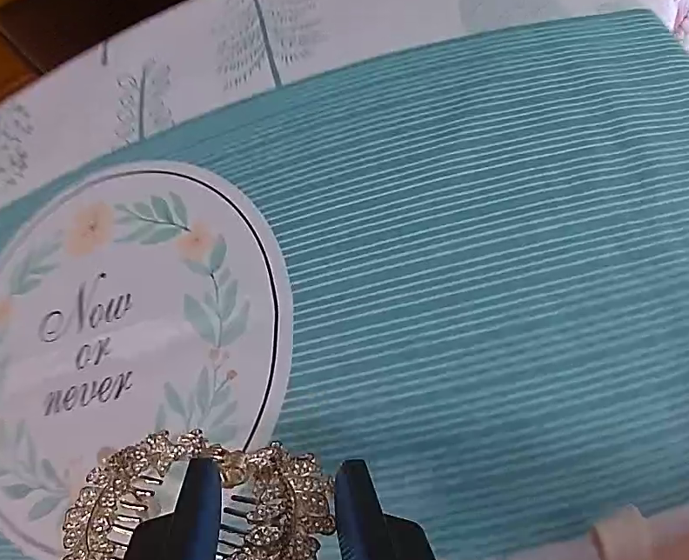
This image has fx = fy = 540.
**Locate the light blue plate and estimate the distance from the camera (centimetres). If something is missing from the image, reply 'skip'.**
skip

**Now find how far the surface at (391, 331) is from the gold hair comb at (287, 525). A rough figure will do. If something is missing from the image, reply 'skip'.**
9 centimeters

